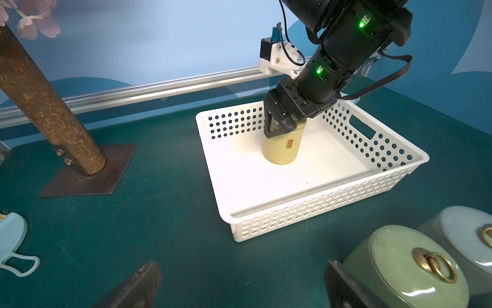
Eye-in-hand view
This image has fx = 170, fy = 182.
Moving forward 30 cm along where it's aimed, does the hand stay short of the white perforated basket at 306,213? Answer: No
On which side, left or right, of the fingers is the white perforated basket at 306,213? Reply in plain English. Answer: The white perforated basket at 306,213? right.
